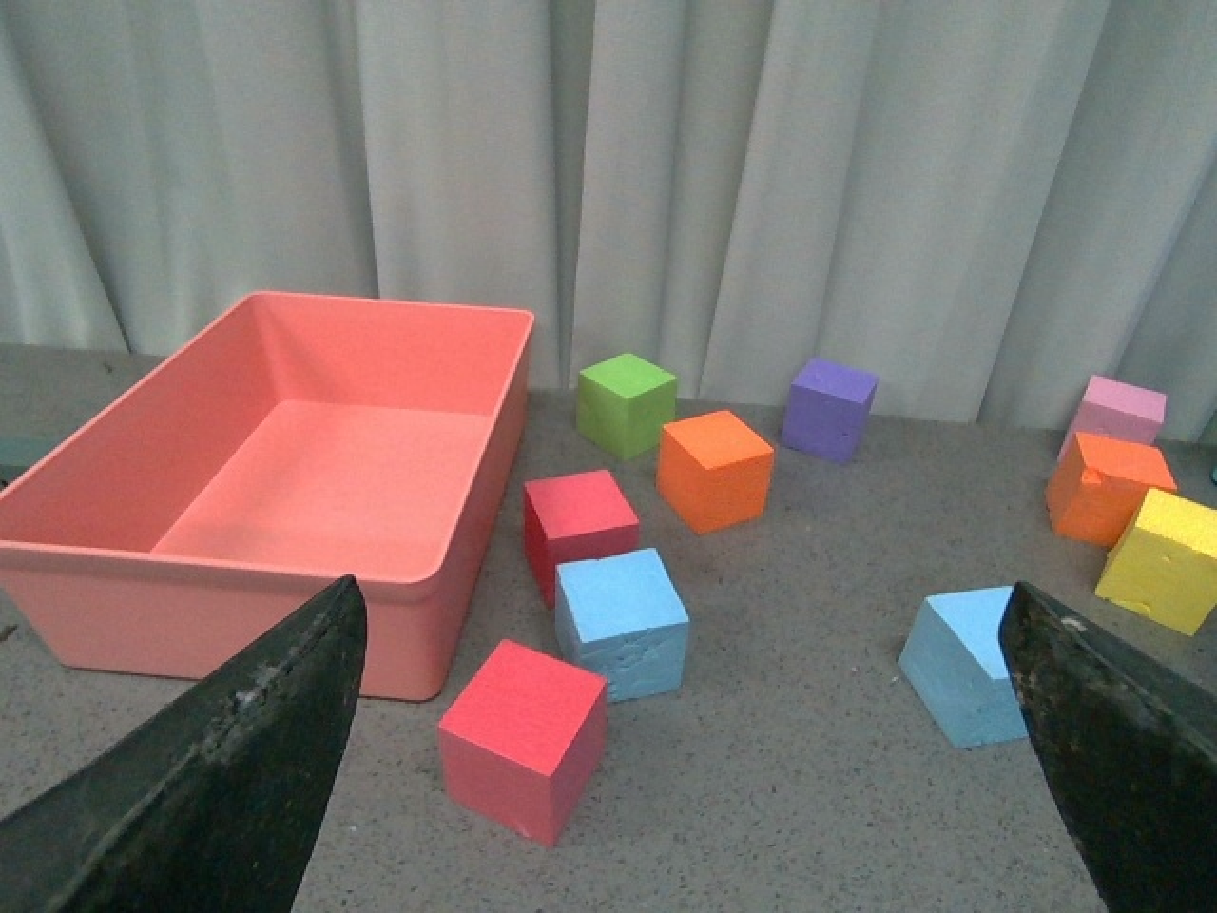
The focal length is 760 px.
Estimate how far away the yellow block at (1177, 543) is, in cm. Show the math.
Physical size: about 8.1 cm
Edge pixels: (1146, 615), (1195, 503)
Apparent size = sqrt((1195 - 1146)^2 + (615 - 503)^2) = 122 px
Depth = focal length * physical size / apparent size = 760 * 8.1 / 122 = 50.5 cm
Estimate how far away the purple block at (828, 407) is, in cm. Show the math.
Physical size: about 7.8 cm
Edge pixels: (815, 453), (840, 366)
Apparent size = sqrt((840 - 815)^2 + (453 - 366)^2) = 91 px
Depth = focal length * physical size / apparent size = 760 * 7.8 / 91 = 65.1 cm
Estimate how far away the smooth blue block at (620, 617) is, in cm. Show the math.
Physical size: about 8.0 cm
Edge pixels: (609, 557), (635, 697)
Apparent size = sqrt((635 - 609)^2 + (697 - 557)^2) = 142 px
Depth = focal length * physical size / apparent size = 760 * 8.0 / 142 = 42.8 cm
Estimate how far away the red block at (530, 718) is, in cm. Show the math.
Physical size: about 8.0 cm
Edge pixels: (483, 814), (559, 661)
Apparent size = sqrt((559 - 483)^2 + (814 - 661)^2) = 171 px
Depth = focal length * physical size / apparent size = 760 * 8.0 / 171 = 35.6 cm
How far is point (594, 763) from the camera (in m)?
0.384
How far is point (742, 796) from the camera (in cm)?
38.4
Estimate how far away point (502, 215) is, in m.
0.644
